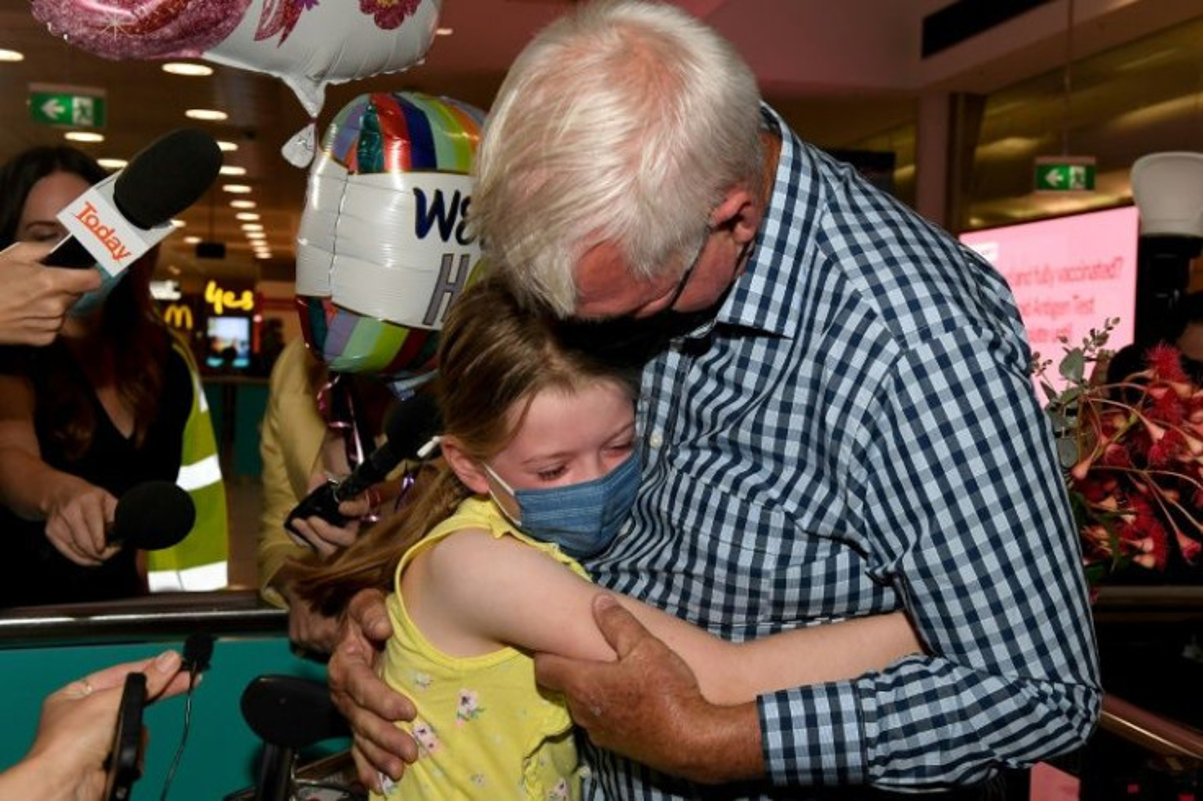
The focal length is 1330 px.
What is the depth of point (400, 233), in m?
1.848
